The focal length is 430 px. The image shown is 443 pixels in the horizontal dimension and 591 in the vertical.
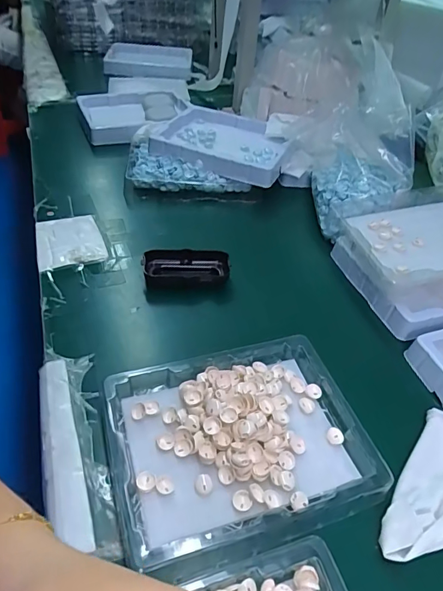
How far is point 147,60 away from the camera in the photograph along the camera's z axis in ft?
3.755

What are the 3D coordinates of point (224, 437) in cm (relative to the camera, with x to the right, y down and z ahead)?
(0.2, 12.4, 37.9)

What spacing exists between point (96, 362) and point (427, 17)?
957 mm

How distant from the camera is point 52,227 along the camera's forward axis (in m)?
0.616

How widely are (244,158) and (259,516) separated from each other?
529 millimetres

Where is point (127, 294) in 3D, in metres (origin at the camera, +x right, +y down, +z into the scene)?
(-0.118, -0.001, 0.539)

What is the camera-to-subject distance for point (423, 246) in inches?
21.18

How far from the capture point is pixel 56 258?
1.858 feet

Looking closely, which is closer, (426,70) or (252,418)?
(252,418)

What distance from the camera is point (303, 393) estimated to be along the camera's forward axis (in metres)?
0.433

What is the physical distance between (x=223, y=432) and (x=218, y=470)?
0.102 feet

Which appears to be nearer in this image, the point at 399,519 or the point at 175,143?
the point at 399,519

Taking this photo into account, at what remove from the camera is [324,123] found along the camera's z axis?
2.345 ft

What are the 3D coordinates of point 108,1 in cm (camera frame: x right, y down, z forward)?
(-25.1, -65.0, 94.3)

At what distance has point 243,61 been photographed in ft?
2.763

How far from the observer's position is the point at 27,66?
1151 mm

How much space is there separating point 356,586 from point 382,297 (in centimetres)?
28.1

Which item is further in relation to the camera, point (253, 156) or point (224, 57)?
point (224, 57)

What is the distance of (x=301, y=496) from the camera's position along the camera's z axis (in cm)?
36.0

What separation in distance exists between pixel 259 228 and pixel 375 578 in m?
0.496

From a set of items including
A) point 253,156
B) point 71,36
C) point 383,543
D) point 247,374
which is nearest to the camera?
point 383,543

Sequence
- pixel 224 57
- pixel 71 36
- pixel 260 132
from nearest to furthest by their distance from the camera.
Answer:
pixel 260 132 → pixel 224 57 → pixel 71 36

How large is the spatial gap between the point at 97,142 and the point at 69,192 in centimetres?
18.5
